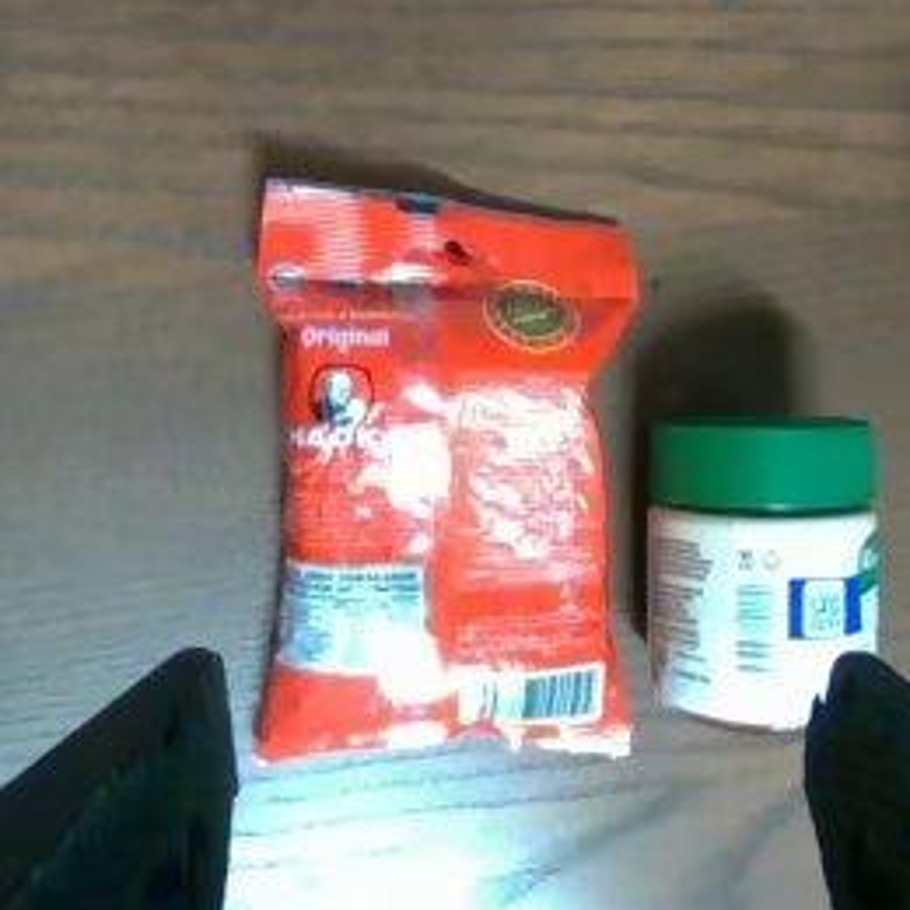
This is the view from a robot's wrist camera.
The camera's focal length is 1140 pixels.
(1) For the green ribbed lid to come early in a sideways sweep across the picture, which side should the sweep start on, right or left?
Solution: right
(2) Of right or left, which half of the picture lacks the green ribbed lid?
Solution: left
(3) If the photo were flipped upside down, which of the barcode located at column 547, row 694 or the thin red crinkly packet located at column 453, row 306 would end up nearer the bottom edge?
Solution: the thin red crinkly packet
